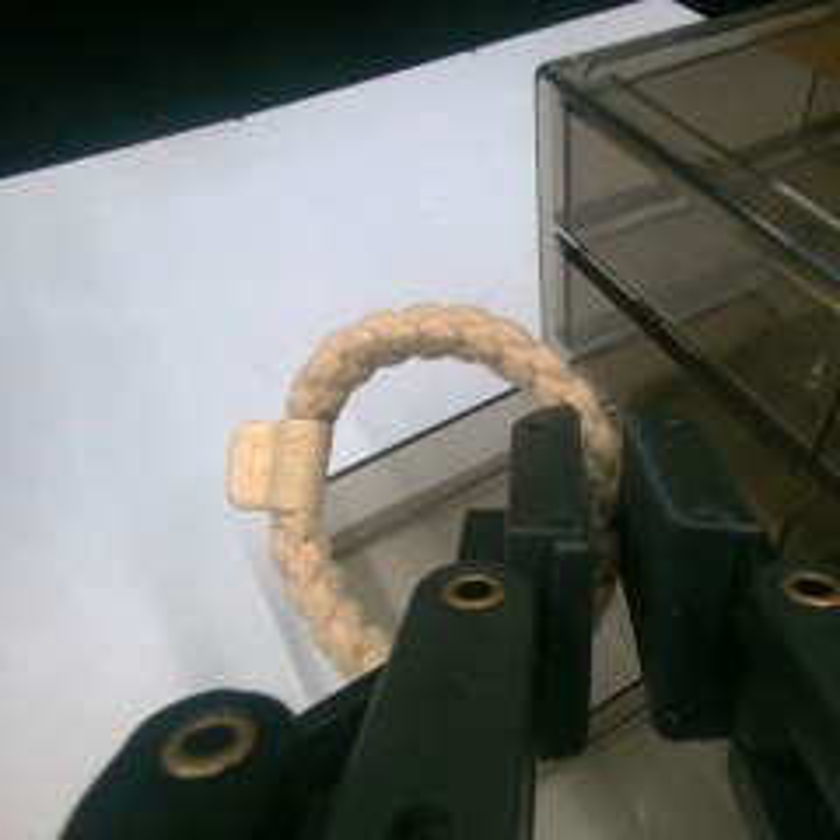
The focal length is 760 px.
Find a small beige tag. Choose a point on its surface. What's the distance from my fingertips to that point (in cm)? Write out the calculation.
Where the fingertips would meet: at (577, 464), depth ~ 11.2 cm
Small beige tag: at (285, 449), depth ~ 9.6 cm
Forward = object depth - fingertip depth = 9.6 - 11.2 = -1.6 cm
Right of the fingertips ~ -3.8 cm
Down from the fingertips ~ -0.3 cm
Total distance = sqrt(forward**2 + right**2 + down**2) = sqrt((-1.6)**2 + (-3.8)**2 + (-0.3)**2) = 4.1 cm
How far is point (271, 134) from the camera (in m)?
0.352
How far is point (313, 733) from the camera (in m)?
0.062
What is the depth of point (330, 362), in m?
0.096
